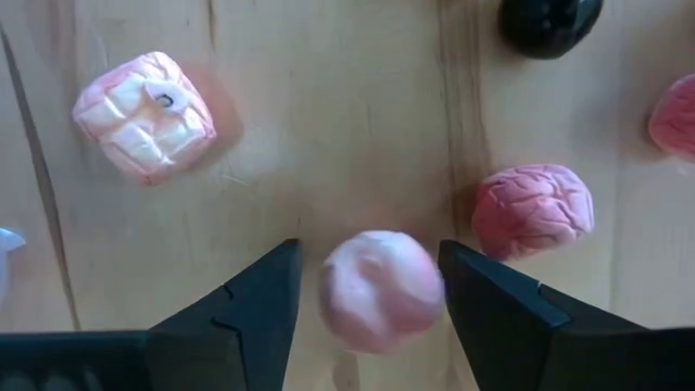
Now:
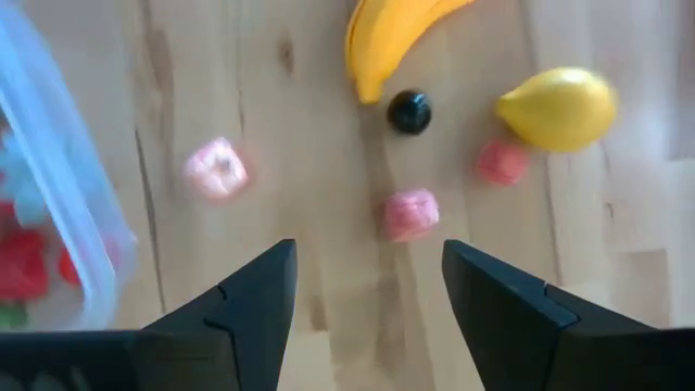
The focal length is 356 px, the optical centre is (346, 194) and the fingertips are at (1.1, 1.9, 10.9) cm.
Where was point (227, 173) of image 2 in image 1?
[168, 122]
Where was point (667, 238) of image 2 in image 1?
out of view
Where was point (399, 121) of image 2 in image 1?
[523, 25]
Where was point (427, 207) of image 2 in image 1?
[575, 204]
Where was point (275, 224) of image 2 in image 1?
[270, 220]
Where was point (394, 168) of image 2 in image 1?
[495, 122]
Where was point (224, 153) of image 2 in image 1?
[161, 81]
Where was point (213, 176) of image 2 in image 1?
[135, 127]
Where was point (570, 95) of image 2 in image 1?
out of view
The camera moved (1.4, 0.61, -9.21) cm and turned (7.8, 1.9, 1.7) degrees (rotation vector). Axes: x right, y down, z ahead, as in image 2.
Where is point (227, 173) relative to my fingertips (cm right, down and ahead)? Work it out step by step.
Same point in image 1: (168, 122)
Lens distortion: small
With the camera's turn undone = (168, 122) rotated by (-7.8, -1.9, -1.7) degrees = (155, 176)
Parallax in x = 155 - 227 = -72 px
Pixels from centre = 155 - 346 = -191 px
Depth = (focal length · move right - pixels from centre · move ahead) / parallax = (356 · 1.4 - (-191) · (-9.21)) / (-72) = (498.4 - 1759.11) / (-72) = -1260.71 / (-72) = 17.5 cm
Right of the camera = (x - centre x) · depth / focal length = (227 - 346) · 17.5 / 356 = -5.8 cm
Down from the camera = (y - centre y) · depth / focal length = (173 - 194) · 17.5 / 356 = -1.0 cm
Offset = (right, down, depth) - fingertips = (-5.8, -1.0, 17.5) - (1.1, 1.9, 10.9) = (-6.9, -2.9, 6.6) cm
If I closed now, would that point be between the fingertips? no
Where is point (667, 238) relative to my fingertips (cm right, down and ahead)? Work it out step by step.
Same point in image 1: out of view, so can't triangulate
Depth by eye ≈ 22.2 cm
Right of the camera ≈ 20.3 cm
Down from the camera ≈ 2.8 cm
Offset = (right, down, depth) - fingertips = (20.3, 2.8, 22.2) - (1.1, 1.9, 10.9) = (19.2, 0.9, 11.3) cm
If I closed now, would that point be between the fingertips? no
